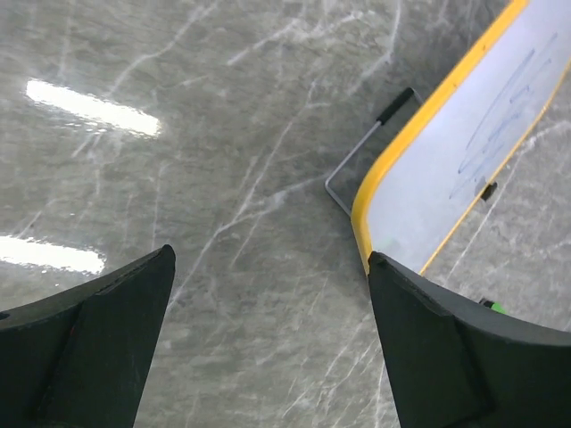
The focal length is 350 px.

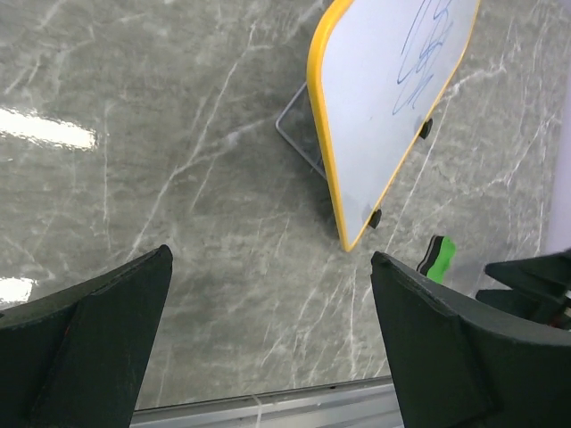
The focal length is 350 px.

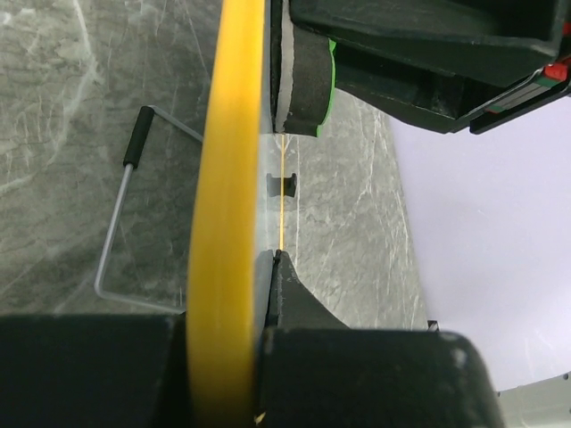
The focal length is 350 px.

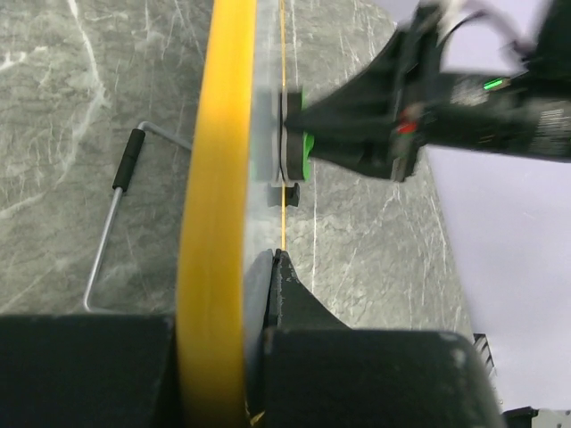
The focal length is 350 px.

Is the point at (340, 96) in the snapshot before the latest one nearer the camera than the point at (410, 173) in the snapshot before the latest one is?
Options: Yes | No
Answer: Yes
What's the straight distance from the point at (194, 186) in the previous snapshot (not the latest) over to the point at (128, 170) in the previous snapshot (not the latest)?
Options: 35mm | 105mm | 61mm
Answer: 61mm
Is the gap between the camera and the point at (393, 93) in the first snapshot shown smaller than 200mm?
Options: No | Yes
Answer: No
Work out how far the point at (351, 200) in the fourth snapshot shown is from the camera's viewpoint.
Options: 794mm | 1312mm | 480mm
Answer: 480mm
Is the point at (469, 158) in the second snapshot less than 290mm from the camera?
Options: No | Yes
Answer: No
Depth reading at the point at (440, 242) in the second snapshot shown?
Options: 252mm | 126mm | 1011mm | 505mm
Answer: 505mm
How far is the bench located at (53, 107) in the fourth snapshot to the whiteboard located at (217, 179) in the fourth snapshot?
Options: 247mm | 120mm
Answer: 247mm
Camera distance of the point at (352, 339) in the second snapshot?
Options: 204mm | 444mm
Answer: 444mm
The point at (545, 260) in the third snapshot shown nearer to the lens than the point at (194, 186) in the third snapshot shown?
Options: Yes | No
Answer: No
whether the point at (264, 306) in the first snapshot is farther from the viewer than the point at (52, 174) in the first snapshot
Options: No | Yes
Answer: Yes
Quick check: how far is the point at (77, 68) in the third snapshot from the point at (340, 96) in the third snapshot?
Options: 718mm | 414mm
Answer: 414mm
